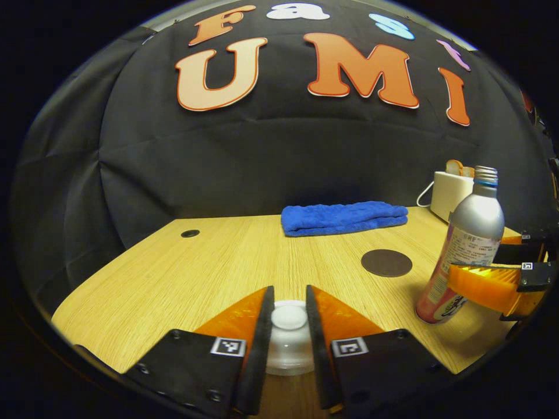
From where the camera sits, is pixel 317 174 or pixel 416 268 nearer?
pixel 416 268

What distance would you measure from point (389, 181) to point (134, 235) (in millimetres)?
957

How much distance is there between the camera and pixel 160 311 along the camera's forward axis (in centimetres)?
18.3

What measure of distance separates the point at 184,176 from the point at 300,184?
0.375 meters

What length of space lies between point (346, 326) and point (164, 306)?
25.0 centimetres

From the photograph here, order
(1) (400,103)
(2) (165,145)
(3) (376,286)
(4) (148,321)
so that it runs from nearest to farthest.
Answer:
1. (4) (148,321)
2. (3) (376,286)
3. (1) (400,103)
4. (2) (165,145)

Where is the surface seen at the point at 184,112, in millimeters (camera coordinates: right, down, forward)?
(-302, -350, 460)

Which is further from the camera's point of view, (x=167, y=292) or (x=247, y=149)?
(x=247, y=149)

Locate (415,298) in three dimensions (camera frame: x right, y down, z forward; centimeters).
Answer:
(18.6, 13.7, 17.7)

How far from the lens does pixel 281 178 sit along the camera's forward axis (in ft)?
1.801

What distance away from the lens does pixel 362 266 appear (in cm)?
28.6

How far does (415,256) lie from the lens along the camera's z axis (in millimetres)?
276

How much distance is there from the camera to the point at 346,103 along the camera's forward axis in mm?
429

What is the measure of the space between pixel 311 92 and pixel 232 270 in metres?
0.537

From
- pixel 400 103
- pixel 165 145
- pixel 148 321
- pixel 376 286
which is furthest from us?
pixel 165 145

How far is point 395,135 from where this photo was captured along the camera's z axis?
1.517 ft

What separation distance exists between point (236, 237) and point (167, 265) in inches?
7.58

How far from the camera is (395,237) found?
373 mm

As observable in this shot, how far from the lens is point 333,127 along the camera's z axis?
18.42 inches

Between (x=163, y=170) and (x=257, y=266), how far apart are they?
0.490 meters

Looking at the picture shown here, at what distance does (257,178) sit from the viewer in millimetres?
551

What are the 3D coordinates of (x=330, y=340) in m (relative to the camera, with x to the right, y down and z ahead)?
(0.025, 0.074, 0.069)

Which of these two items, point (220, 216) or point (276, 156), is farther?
point (220, 216)
